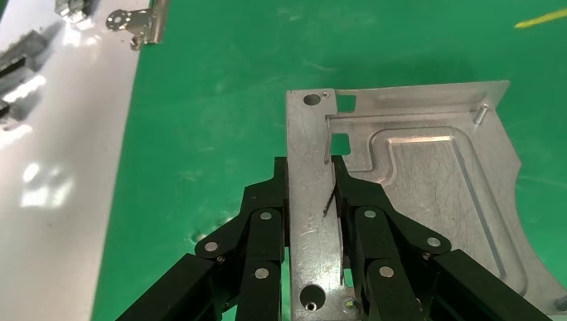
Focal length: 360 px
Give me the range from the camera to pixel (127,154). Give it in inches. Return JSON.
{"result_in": 11.3}
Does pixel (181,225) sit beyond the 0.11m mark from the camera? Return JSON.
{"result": true}
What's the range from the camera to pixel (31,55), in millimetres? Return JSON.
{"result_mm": 592}
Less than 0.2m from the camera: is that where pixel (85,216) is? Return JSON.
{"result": false}
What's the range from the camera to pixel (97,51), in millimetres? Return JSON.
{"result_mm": 546}
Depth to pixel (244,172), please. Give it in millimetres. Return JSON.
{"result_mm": 246}
